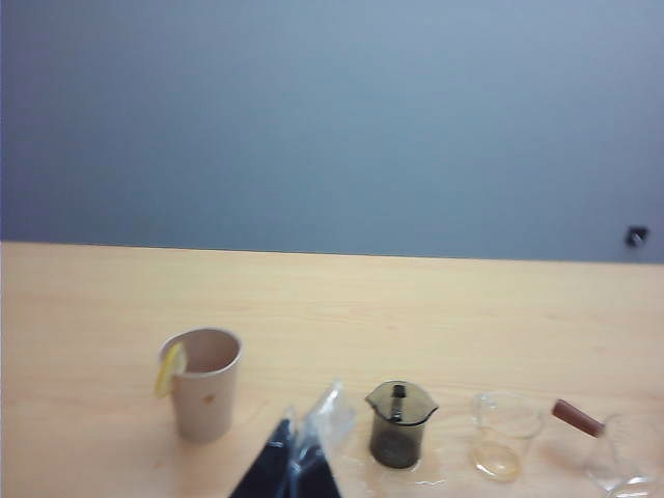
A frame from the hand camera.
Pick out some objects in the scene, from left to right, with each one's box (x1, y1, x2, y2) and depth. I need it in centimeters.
1. lemon slice: [155, 342, 187, 398], 41.4 cm
2. beige cup: [160, 328, 242, 442], 43.6 cm
3. small black object: [365, 381, 438, 469], 46.2 cm
4. clear glass cup: [470, 392, 544, 481], 46.5 cm
5. brown cylindrical stick: [552, 399, 604, 438], 48.0 cm
6. clear glass cup: [585, 412, 664, 498], 48.0 cm
7. small black object: [625, 226, 649, 247], 214.9 cm

